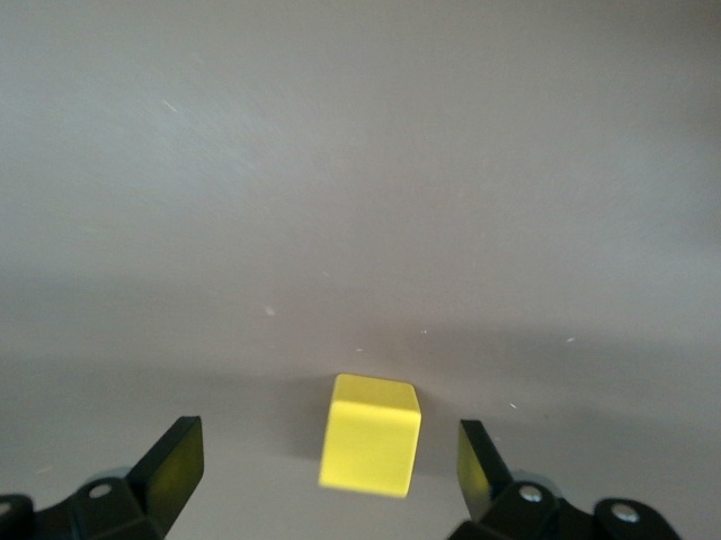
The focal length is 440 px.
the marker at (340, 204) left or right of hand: not in view
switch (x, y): not visible
